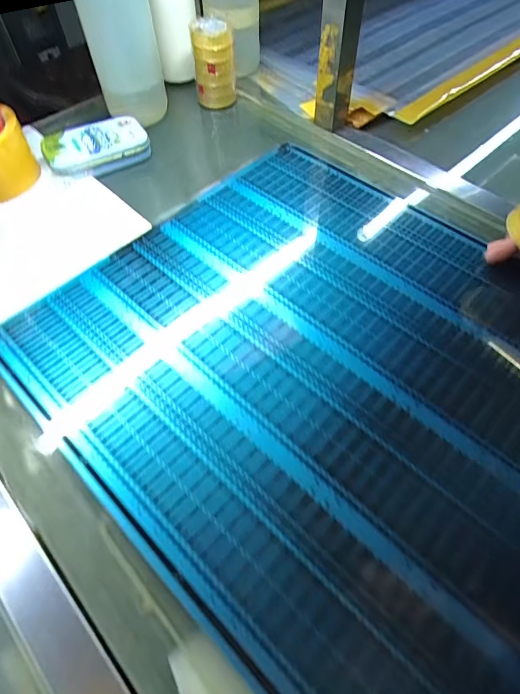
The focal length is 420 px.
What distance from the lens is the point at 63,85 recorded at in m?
1.085

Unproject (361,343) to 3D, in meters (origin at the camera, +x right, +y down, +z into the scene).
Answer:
(0.080, -0.003, 0.330)

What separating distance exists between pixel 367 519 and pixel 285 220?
280 millimetres

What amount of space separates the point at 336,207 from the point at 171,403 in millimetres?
259

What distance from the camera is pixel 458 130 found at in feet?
2.827

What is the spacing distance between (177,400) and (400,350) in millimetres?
174

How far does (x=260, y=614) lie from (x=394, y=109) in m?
0.547

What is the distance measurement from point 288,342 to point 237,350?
4.1 centimetres

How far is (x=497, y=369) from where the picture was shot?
31.6 centimetres

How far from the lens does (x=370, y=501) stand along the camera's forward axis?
0.265m

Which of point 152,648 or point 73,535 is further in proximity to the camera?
point 73,535

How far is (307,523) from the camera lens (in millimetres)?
258

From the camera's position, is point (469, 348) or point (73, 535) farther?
point (469, 348)

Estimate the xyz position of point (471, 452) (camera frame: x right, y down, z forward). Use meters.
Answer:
(0.142, 0.071, 0.281)

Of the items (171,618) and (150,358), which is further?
(150,358)

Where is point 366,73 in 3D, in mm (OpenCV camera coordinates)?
(144, -369, 564)

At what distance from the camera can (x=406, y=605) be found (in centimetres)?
23.4

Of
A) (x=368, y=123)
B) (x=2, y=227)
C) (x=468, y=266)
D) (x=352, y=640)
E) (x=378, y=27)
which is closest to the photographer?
(x=352, y=640)

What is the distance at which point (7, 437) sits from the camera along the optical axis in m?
0.297

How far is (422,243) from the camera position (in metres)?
0.392

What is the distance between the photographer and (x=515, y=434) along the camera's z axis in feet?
0.946

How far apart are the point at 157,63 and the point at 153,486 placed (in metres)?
0.473

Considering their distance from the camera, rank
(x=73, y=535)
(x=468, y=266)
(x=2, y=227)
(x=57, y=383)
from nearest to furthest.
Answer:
(x=73, y=535) → (x=57, y=383) → (x=468, y=266) → (x=2, y=227)
